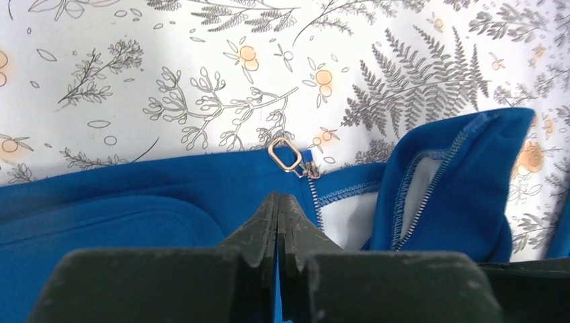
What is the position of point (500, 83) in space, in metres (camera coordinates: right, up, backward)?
(0.202, 0.076, -0.270)

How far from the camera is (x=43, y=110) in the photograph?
15.9 centimetres

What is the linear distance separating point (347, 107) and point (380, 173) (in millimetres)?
56

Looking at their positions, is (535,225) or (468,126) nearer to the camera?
(468,126)

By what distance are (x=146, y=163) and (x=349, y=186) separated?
13.7 cm

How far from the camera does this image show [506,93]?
0.893 ft

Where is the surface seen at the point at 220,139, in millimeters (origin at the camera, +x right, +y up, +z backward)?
(-43, 16, -188)

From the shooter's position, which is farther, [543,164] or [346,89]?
[543,164]

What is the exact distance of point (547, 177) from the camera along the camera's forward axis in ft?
0.94

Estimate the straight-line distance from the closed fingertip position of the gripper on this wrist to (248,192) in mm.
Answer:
46

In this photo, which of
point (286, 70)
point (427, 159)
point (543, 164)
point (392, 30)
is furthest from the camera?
point (543, 164)

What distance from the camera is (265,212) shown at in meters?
0.11

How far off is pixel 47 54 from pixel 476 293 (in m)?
0.21

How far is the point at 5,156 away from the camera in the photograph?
0.503 feet

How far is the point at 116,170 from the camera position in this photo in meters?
0.17

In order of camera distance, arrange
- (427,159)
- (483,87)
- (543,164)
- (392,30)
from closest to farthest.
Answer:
(427,159) < (392,30) < (483,87) < (543,164)

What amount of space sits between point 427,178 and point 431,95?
9.8cm

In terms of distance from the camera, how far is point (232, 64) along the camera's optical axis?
0.631ft

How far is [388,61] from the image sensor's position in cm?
23.1

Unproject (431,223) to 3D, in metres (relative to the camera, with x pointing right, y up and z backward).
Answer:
(0.086, -0.035, -0.170)

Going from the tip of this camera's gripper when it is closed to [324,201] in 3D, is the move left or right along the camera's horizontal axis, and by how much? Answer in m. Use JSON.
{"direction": "right", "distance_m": 0.029}

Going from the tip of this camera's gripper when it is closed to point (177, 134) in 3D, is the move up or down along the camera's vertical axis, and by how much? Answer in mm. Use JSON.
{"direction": "up", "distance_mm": 37}

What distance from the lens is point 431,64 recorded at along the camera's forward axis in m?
0.24

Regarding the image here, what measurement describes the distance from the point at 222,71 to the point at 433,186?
0.15 meters

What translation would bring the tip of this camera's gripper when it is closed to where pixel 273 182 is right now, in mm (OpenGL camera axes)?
(-7, 7, -45)

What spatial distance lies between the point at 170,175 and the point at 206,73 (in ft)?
0.23

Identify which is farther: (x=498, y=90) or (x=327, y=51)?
(x=498, y=90)
